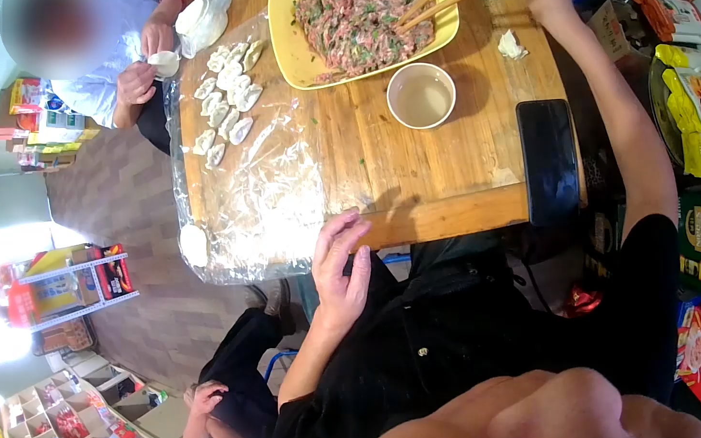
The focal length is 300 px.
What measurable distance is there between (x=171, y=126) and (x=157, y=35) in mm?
203

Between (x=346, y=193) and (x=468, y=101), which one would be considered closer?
(x=468, y=101)

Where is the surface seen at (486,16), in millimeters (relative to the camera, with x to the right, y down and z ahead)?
(189, -287, 314)

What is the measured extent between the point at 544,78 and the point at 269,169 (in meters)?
0.43

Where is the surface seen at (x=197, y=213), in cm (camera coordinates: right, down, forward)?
(-30.1, -0.6, 52.5)

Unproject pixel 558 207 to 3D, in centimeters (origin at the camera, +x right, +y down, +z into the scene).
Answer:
(27.0, -1.1, 31.8)

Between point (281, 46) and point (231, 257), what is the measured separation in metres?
0.36

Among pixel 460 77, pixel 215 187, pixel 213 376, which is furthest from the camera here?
pixel 213 376

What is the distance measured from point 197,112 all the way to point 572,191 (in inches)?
25.90

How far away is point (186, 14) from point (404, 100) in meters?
0.47

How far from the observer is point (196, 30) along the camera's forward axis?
41.6 centimetres

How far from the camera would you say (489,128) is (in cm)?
34.4

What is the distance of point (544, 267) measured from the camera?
873 millimetres

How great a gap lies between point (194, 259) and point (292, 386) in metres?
0.31

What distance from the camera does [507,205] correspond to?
34.9cm

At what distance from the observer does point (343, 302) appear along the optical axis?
1.108 feet

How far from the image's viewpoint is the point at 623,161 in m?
0.24

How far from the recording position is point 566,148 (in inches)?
11.91

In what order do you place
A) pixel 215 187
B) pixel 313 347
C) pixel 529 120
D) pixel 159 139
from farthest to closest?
pixel 159 139
pixel 215 187
pixel 313 347
pixel 529 120

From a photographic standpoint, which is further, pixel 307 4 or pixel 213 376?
pixel 213 376

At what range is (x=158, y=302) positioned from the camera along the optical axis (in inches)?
65.16

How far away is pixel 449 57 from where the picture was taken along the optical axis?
34.6 cm

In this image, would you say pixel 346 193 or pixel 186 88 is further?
pixel 186 88
